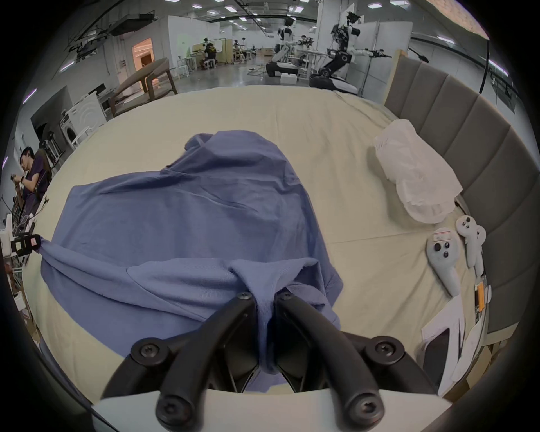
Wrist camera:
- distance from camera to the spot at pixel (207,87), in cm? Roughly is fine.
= 239
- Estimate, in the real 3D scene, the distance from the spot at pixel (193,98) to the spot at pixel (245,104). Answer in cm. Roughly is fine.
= 28
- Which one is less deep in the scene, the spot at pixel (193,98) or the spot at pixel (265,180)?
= spot at pixel (265,180)
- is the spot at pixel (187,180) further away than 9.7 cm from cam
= Yep.
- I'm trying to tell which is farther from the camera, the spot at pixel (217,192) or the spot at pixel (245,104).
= spot at pixel (245,104)
